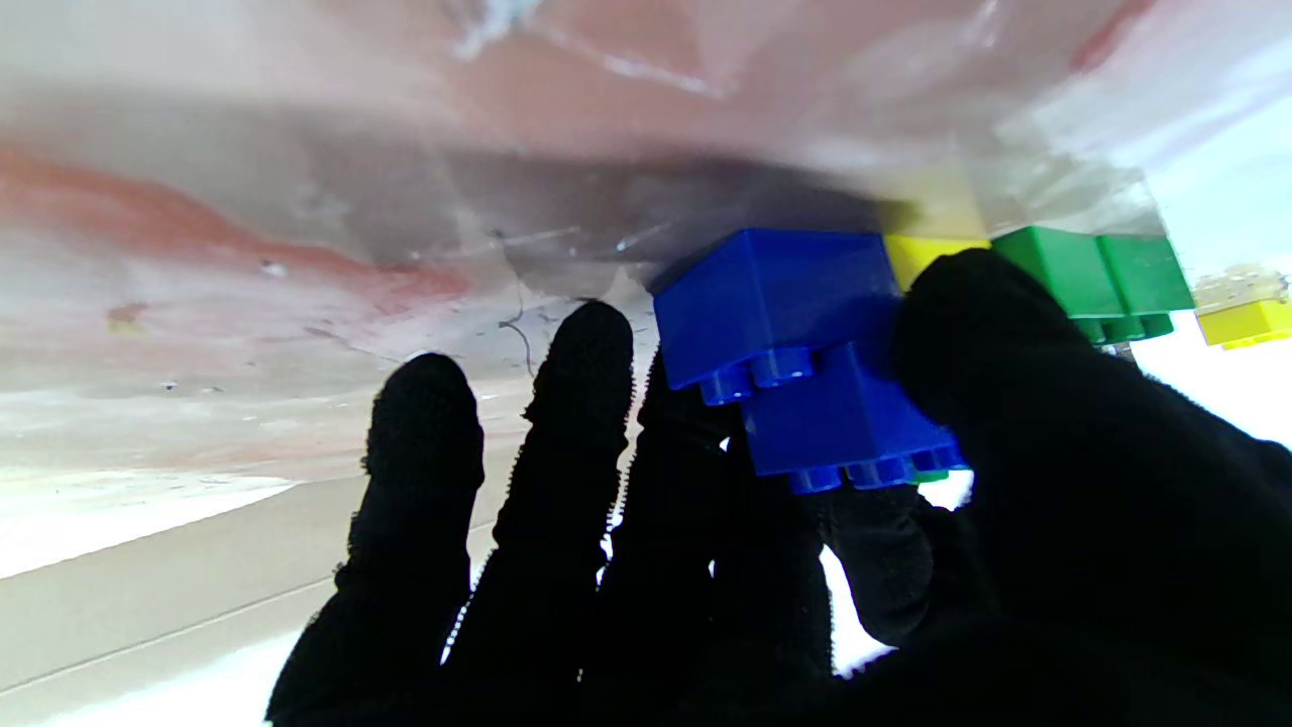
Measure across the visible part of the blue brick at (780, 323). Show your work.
True size ~ 4.3 cm
Edge pixels: (746, 230), (839, 485)
Apparent size = sqrt((839 - 746)**2 + (485 - 230)**2) = 271 px
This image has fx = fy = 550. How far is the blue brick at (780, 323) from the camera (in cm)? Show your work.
Depth = focal length * true size / apparent size = 550 * 4.3 / 271 = 8.7 cm
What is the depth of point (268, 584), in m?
0.344
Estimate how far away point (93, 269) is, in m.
0.066
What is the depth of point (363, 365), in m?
0.124
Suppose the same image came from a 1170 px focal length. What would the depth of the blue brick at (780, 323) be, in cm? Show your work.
Depth = focal length * true size / apparent size = 1170 * 4.3 / 271 = 18.6 cm
